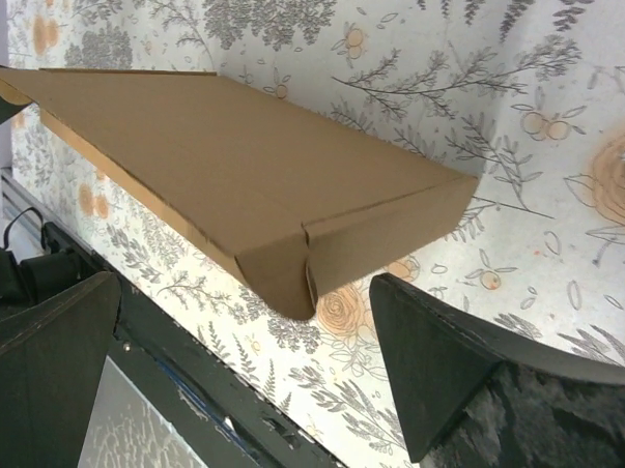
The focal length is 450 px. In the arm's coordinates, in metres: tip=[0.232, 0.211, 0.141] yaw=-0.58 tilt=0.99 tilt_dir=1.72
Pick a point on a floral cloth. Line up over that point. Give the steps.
Floral cloth: at (506, 69)
Where the gripper would land: (426, 222)
Error right in the image ≈ 0.032 m
Error up in the image ≈ 0.076 m
Image right, in the arm's axes = (cos(yaw), sin(yaw)) = (cos(-0.58), sin(-0.58)) = (0.836, -0.548)
Image up, in the arm's axes = (-sin(yaw), cos(yaw)) = (0.548, 0.836)
Move = error right × image right + error up × image up = 0.032 × (0.836, -0.548) + 0.076 × (0.548, 0.836) = (0.068, 0.046) m
Target = tip + move = (0.232, 0.211) + (0.068, 0.046) = (0.300, 0.257) m
Length of the move = √(0.068² + 0.046²) = 0.082 m
Lined up before the move (within 0.02 m)? 0.082 ≥ 0.02, so no
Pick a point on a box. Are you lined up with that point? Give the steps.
Box: at (305, 203)
Where the gripper would land: (426, 222)
Error right in the image ≈ 0.011 m (measured parallel to the ground, though from here the point appears left of the landing spot)
Error up in the image ≈ 0.025 m
Image right, in the arm's axes = (cos(yaw), sin(yaw)) = (cos(-0.58), sin(-0.58)) = (0.836, -0.548)
Image up, in the arm's axes = (-sin(yaw), cos(yaw)) = (0.548, 0.836)
Move = error right × image right + error up × image up = 0.011 × (0.836, -0.548) + 0.025 × (0.548, 0.836) = (0.023, 0.015) m
Target = tip + move = (0.232, 0.211) + (0.023, 0.015) = (0.255, 0.226) m
Length of the move = √(0.023² + 0.015²) = 0.027 m
Lined up (within 0.02 m)? 0.027 ≥ 0.02, so no
